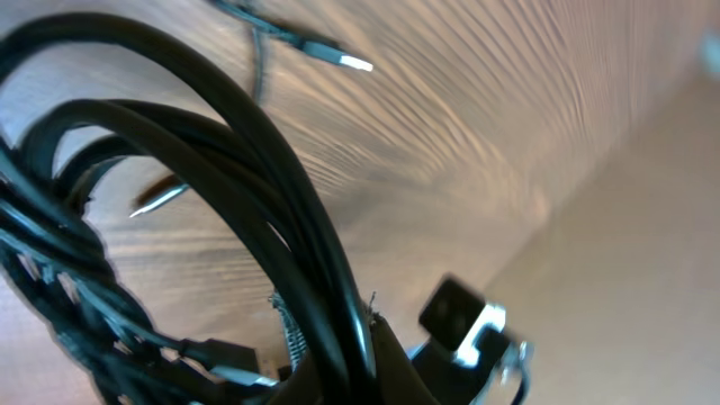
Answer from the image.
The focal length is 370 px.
1. distance camera the spot at pixel (492, 307)
Answer in millimetres. A rough figure will do. Tell me briefly.
That's 219mm.
2. What's the depth of the spot at pixel (620, 151) in this frame in millimetres? A rough figure will do. Tell me briefly.
Its depth is about 744mm.
3. Where along the depth axis is the spot at pixel (444, 79), counting from the camera in millimetres? A rough figure will do. Tell me briefly.
Close to 290mm.
4. Tell me which of the spot at pixel (371, 47) and the spot at pixel (637, 187) sits nearer to the lens. Tell me briefly.
It looks like the spot at pixel (371, 47) is nearer.
5. Depth reading at the spot at pixel (440, 127) in millimetres? A rough figure will do. Tell me briefly.
It's roughly 330mm from the lens.
